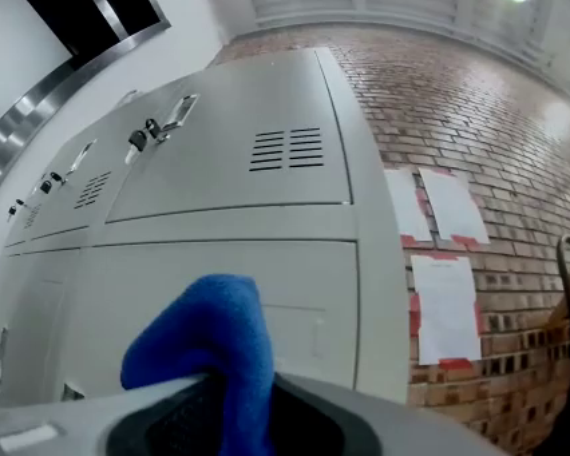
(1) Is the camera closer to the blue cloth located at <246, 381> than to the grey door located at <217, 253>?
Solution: yep
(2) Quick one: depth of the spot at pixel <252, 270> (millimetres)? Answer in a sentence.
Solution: The spot at pixel <252, 270> appears at a camera distance of 133 mm.
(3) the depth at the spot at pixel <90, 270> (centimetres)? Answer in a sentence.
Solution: Measured from the camera, the spot at pixel <90, 270> is 15 cm away.
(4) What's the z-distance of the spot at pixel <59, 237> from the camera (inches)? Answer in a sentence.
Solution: The spot at pixel <59, 237> lies at roughly 8 in from the camera.
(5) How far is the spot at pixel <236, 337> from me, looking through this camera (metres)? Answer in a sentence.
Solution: Measured from the camera, the spot at pixel <236, 337> is 0.08 m away.
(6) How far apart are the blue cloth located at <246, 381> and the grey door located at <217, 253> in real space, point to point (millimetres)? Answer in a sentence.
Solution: The blue cloth located at <246, 381> and the grey door located at <217, 253> sit about 93 mm from each other.
